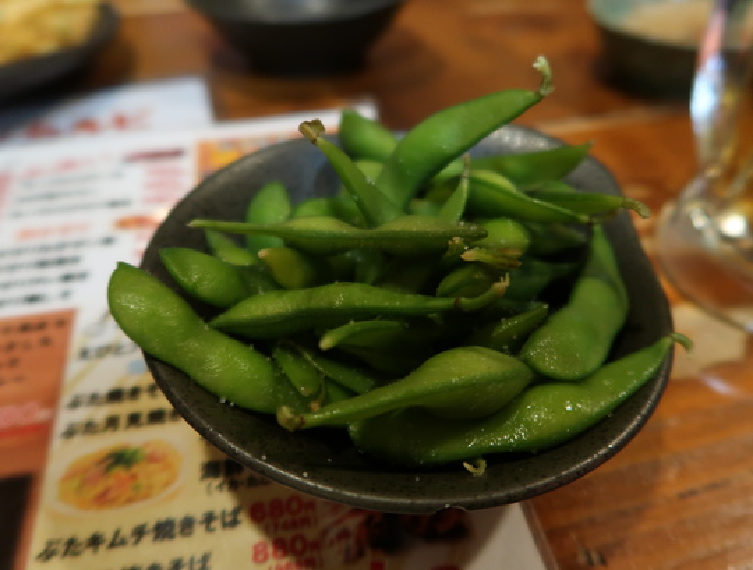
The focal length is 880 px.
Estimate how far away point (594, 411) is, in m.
0.172
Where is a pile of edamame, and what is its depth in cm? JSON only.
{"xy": [410, 297], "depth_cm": 17.3}
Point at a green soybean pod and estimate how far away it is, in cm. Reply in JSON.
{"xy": [516, 418], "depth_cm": 17.2}
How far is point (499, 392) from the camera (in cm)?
16.7
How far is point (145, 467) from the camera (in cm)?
20.6
